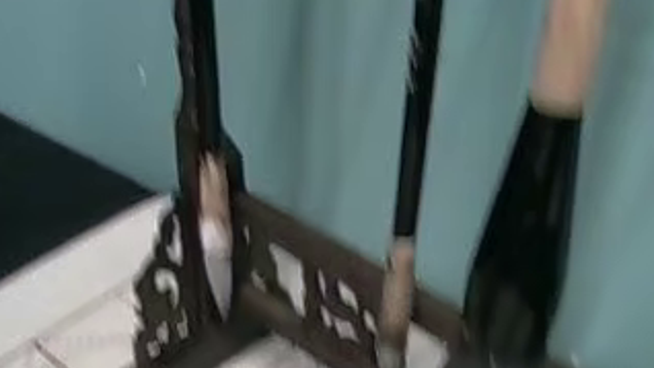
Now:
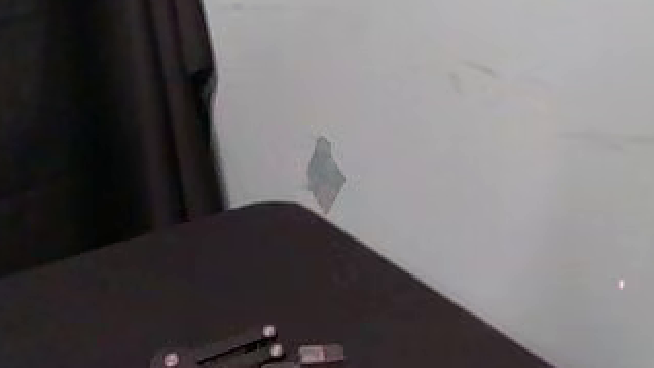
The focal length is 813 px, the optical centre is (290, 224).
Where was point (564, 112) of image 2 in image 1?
out of view
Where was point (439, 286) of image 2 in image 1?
[1, 106]
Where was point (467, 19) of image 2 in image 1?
out of view
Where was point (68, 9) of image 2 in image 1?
out of view
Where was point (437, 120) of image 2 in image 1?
out of view
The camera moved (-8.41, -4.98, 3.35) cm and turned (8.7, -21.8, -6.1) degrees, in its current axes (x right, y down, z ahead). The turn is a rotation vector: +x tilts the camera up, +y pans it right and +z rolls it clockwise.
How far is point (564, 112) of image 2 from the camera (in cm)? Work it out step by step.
In image 1: out of view, so can't triangulate
Depth by eye ≈ 46.5 cm
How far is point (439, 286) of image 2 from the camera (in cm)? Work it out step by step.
In image 1: (1, 106)
Lens distortion: small
Corrected for the turn = (1, 106) rotated by (-8.7, 21.8, 6.1) degrees = (330, 222)
Parallax in x = 330 - 439 = -109 px
Pixels from centre = 330 - 290 = 40 px
Depth = (focal length × move right - pixels from centre × move ahead) / parallax = (813 × (-8.41) - 40 × 3.35) / (-109) = (-6837.33 - 134) / (-109) = -6971.33 / (-109) = 64.0 cm
